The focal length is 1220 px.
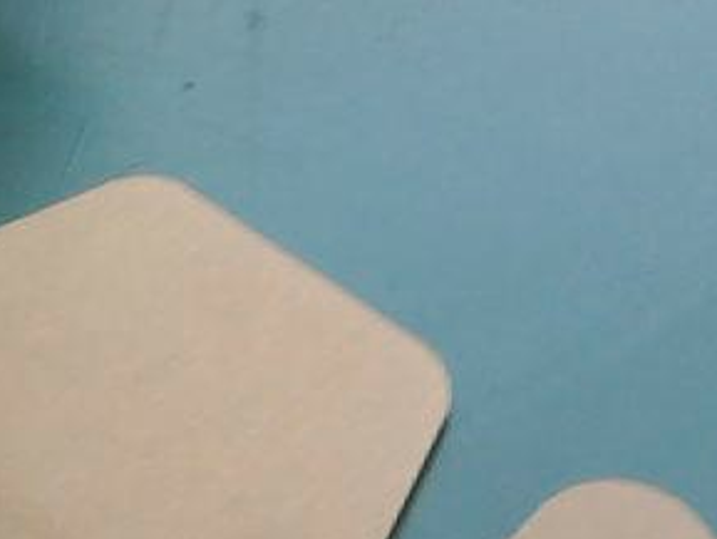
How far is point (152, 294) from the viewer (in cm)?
32.6

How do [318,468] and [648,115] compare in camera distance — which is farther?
[648,115]

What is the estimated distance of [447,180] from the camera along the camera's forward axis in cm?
35.7

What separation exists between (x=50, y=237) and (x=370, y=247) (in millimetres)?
89

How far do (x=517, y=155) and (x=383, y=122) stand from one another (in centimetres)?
4.0

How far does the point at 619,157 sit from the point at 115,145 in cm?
14.8

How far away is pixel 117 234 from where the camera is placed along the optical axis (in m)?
0.338

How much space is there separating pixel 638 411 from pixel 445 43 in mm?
138

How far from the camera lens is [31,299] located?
321 mm

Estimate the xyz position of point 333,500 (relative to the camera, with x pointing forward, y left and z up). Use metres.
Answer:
(0.291, 0.006, -0.055)

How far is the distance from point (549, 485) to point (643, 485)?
2.3cm

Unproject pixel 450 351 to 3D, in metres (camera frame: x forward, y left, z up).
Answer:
(0.322, -0.024, -0.021)

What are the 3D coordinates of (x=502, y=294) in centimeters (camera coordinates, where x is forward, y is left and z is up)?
(33.5, -3.8, -0.7)

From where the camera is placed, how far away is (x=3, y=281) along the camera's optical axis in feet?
1.062

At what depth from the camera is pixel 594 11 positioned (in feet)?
1.377

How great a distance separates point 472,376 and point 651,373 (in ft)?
0.152

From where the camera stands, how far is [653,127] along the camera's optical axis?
38.9 centimetres

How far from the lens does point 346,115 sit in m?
0.370

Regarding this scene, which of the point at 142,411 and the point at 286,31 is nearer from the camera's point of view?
the point at 142,411

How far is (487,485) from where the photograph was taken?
0.297 m
